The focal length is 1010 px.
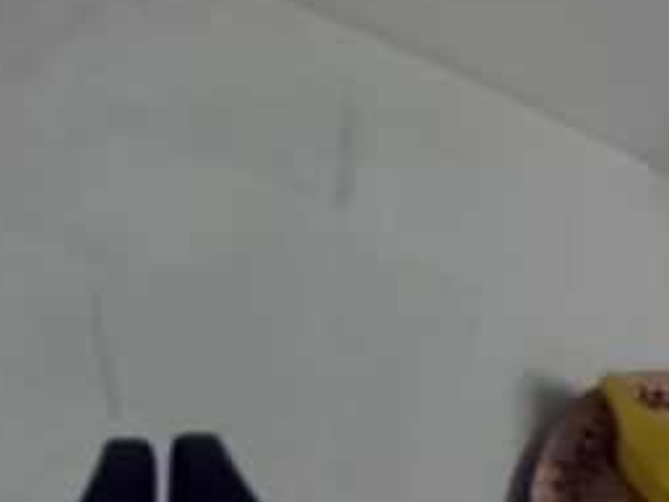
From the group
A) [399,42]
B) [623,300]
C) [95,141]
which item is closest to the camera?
[95,141]

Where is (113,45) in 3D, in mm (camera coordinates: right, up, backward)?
(-121, 115, -544)

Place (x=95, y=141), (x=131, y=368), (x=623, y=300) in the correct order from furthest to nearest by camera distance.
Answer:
(x=623, y=300), (x=95, y=141), (x=131, y=368)

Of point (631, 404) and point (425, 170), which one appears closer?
point (631, 404)

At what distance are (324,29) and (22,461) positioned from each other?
402mm

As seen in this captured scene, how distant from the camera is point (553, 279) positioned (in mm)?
550

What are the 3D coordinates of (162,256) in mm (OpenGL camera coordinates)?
(-75, -2, -435)

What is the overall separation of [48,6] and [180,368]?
0.872 ft

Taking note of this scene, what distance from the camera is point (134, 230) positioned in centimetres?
44.1

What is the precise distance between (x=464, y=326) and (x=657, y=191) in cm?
27.4

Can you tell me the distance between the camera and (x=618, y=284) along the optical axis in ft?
1.892

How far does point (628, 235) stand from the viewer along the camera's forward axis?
625mm

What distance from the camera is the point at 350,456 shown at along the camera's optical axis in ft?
1.288

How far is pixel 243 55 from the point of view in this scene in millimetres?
588

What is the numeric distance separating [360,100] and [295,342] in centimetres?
21.7

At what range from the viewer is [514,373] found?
0.475 metres

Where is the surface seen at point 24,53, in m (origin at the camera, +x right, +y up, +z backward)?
(-0.161, 0.106, -0.508)

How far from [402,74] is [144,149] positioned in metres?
0.219

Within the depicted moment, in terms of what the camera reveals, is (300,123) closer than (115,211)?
No

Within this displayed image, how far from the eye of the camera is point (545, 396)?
0.473 metres

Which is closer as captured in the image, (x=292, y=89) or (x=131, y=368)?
(x=131, y=368)

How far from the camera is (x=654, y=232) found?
0.646 metres

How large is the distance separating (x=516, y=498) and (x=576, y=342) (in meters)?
0.130
